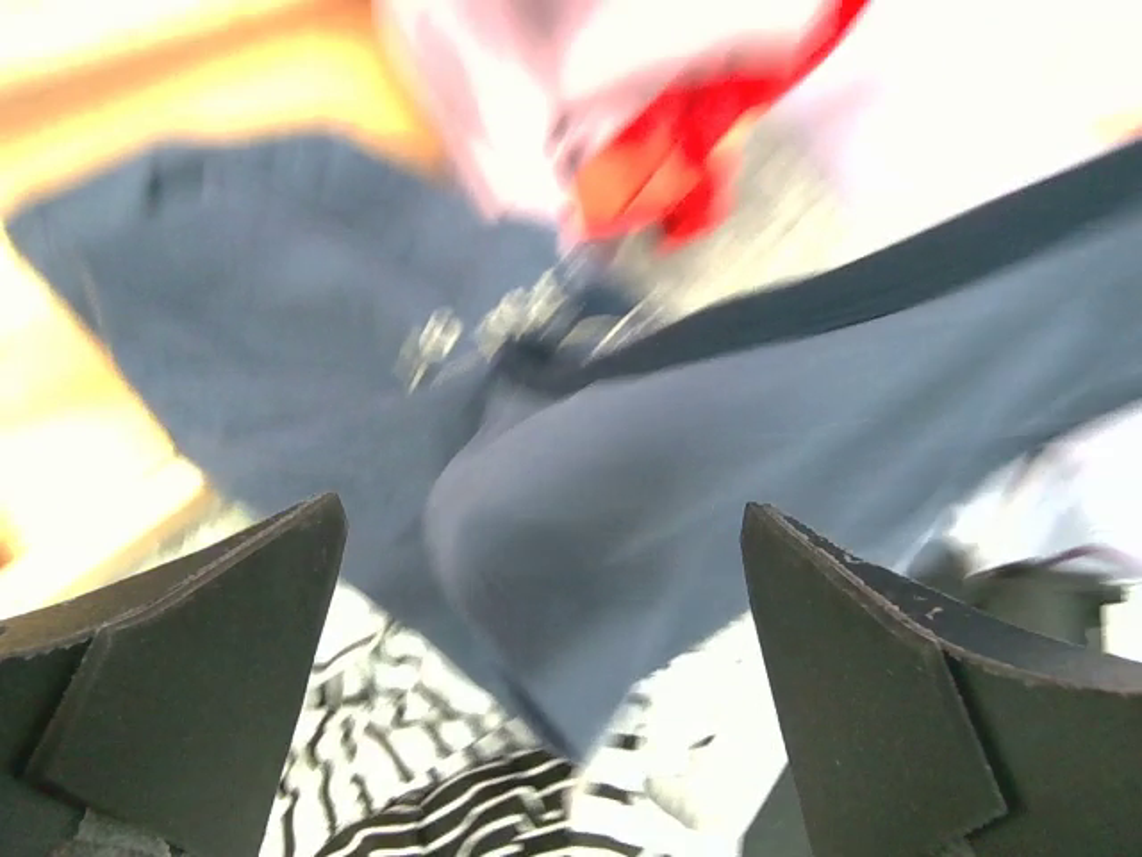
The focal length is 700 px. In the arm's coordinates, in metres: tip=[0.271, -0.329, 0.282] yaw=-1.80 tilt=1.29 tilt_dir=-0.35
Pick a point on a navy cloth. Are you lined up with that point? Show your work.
Navy cloth: pixel (853, 397)
Spot straight below the gripper: (394, 613)
Gap right in the picture ≈ 0.078 m
Gap up in the picture ≈ 0.037 m
Picture right, in the arm's axes = (cos(yaw), sin(yaw)) = (cos(-1.80), sin(-1.80)) = (-0.227, -0.974)
Picture up, in the arm's axes = (-sin(yaw), cos(yaw)) = (0.974, -0.227)
Move = gap right × picture right + gap up × picture up = 0.078 × (-0.227, -0.974) + 0.037 × (0.974, -0.227) = (0.018, -0.084) m
New position = tip + move = (0.271, -0.329) + (0.018, -0.084) = (0.289, -0.413) m
Distance to move = √(0.018² + (-0.084)²) = 0.086 m
Lined up (within 0.02 m)? 0.086 ≥ 0.02, so no
